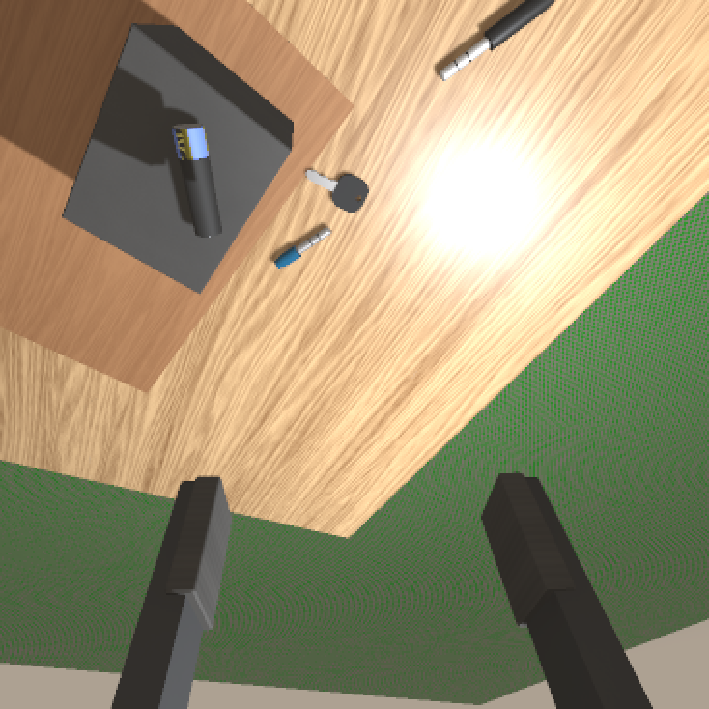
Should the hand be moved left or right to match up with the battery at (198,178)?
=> left
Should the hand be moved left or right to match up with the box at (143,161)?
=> left
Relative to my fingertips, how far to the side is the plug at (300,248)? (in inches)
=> left 1.0 inches
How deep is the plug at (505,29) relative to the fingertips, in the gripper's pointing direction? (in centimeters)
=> 22.8 centimeters
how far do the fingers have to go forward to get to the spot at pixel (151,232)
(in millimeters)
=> 149 millimeters
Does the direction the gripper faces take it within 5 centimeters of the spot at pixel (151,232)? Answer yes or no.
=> no
